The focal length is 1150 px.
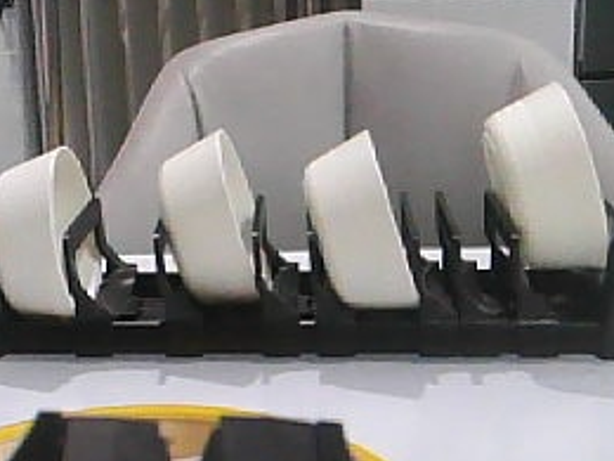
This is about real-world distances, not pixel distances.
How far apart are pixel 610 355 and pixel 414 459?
17.5cm

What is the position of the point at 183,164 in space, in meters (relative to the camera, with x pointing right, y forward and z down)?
(-0.079, 0.733, -0.042)

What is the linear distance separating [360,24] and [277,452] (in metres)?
1.007

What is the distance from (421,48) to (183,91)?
21.9 cm

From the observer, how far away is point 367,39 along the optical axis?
3.549 feet

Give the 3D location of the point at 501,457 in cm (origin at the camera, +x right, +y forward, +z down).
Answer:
(9.7, 59.3, 11.3)

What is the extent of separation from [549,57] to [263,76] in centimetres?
25.3

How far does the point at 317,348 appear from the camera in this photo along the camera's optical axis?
712 millimetres

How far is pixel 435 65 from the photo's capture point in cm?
105.8

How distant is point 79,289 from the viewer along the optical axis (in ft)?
2.349

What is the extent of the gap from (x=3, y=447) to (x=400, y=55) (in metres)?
0.683

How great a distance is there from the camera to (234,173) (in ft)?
2.549

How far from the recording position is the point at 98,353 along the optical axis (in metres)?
0.714

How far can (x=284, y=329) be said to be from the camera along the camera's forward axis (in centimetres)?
70.9

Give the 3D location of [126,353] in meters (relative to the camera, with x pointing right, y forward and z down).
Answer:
(-0.113, 0.717, 0.077)

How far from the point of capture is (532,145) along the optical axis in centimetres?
69.4

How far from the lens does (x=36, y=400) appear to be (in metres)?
0.658

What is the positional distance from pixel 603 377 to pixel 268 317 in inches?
7.73
